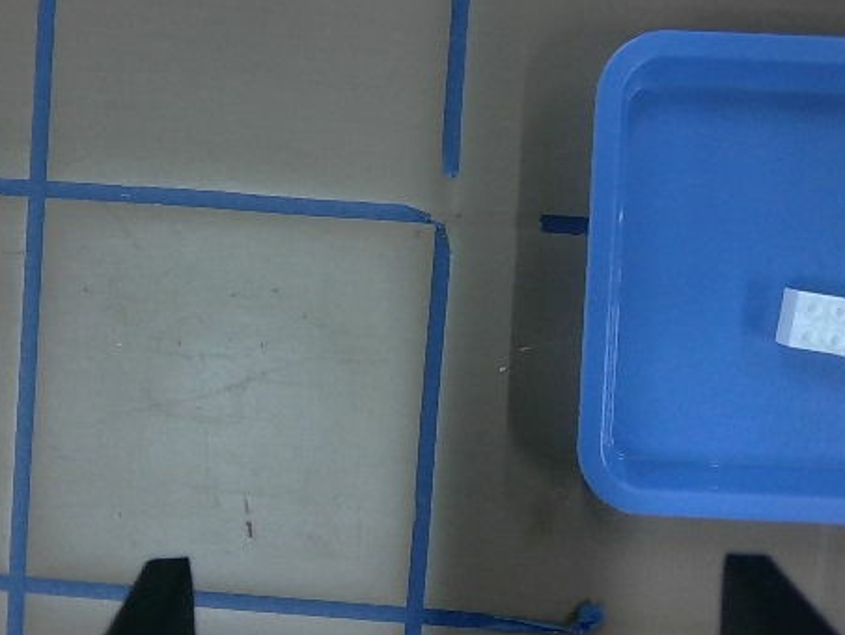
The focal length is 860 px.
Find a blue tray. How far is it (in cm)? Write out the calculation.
Pixel: (765, 167)
Endpoints: (781, 518), (799, 38)
Span in the image = √((799 - 781)² + (518 - 38)²) = 480 px
True span ≈ 26.2 cm
Distance = focal length · true span / span in the image = 860 · 26.2 / 480 = 46.9 cm
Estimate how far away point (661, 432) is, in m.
0.51
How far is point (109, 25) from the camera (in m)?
0.51
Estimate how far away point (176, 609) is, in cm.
13.3
